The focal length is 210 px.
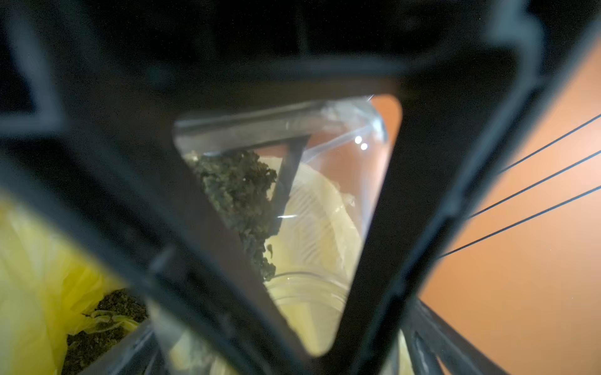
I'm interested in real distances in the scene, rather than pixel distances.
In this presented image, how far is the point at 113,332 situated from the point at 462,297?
0.527 meters

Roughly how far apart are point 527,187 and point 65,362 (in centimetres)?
64.5

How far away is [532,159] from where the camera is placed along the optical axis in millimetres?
329

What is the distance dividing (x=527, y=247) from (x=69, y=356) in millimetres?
614

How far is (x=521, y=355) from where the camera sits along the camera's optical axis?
30.1 centimetres

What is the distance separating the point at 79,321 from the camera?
9.67 inches

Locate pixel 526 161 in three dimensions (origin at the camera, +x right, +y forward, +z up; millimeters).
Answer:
(369, 333, 32)

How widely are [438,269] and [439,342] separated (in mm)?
411

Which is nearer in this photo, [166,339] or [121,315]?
[166,339]

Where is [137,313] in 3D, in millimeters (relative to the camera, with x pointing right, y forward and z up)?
(-214, 288, -167)

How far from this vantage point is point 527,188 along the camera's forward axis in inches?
12.81

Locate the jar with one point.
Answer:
(341, 182)

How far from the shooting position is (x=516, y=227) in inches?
13.00

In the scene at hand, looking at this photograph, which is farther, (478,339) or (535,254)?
(478,339)

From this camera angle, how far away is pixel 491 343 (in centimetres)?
32.6

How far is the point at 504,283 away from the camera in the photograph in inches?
12.92

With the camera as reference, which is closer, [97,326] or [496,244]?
[97,326]

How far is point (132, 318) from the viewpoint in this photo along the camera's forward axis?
0.924 feet
